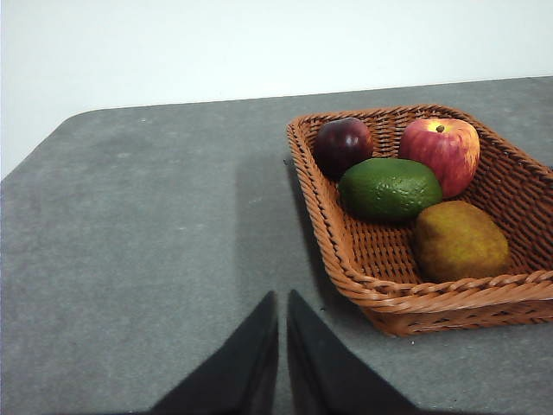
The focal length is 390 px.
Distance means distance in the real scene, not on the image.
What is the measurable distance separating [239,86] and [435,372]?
581mm

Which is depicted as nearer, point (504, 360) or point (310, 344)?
point (310, 344)

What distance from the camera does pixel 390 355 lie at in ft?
0.80

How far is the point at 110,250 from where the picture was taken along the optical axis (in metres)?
0.34

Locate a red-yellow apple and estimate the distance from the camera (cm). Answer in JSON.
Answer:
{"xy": [442, 150], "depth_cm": 33.6}

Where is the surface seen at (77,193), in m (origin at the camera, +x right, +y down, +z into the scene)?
(-0.226, -0.016, 0.433)

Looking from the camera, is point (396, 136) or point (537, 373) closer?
point (537, 373)

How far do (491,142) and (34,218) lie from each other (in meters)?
0.45

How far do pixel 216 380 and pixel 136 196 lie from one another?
37.9 centimetres

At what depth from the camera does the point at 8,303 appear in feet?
0.97

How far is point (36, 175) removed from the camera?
47.3cm

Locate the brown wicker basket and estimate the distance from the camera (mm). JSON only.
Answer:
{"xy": [380, 286], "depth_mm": 209}

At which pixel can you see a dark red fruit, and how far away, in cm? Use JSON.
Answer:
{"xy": [343, 143], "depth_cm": 38.0}

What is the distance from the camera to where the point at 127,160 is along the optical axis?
503 mm

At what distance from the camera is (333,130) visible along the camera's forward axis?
387 millimetres

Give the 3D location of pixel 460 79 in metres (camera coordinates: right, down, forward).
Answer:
(0.337, -0.244, 0.747)

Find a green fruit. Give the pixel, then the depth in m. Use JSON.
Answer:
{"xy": [389, 187], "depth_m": 0.312}

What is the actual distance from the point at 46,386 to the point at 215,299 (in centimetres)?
11.4

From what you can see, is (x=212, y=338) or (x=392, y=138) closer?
(x=212, y=338)

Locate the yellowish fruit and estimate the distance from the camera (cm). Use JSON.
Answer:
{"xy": [458, 241], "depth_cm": 25.4}

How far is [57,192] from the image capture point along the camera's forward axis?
1.433 feet

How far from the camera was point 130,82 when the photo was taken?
66.5cm
